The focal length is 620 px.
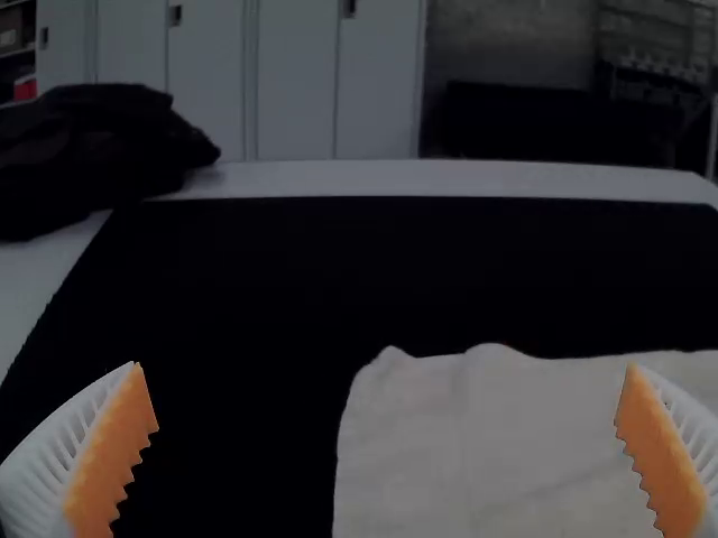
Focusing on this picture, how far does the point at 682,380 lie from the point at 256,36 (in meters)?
3.315

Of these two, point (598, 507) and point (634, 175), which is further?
point (634, 175)

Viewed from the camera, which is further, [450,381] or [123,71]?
[123,71]

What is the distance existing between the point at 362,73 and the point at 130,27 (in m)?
1.467

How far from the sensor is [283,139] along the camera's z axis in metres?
3.581

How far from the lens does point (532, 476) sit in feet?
1.250

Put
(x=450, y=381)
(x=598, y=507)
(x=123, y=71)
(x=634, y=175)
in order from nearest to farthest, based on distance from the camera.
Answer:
(x=598, y=507) < (x=450, y=381) < (x=634, y=175) < (x=123, y=71)

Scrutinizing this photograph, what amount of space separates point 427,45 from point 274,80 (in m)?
1.130

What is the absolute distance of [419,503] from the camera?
0.358 meters

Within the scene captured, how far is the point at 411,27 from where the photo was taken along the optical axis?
10.860 feet

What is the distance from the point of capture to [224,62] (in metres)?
3.295

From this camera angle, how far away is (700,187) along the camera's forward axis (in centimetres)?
114.6

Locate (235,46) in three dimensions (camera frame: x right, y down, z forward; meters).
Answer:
(-0.909, -1.357, 3.257)

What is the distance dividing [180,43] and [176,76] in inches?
8.33

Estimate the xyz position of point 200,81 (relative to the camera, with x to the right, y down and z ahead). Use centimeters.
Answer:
(-112.9, -117.4, 332.5)

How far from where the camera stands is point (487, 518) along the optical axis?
0.347m

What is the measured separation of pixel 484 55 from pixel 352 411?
12.912 feet

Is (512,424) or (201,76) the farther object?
(201,76)

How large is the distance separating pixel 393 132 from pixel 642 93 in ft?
5.983

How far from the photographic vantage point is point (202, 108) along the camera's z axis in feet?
11.192

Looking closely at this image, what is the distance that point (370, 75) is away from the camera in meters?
3.432

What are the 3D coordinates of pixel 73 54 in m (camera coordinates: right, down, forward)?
(-1.881, -1.336, 2.951)

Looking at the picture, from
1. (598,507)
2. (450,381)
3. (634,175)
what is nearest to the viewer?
(598,507)
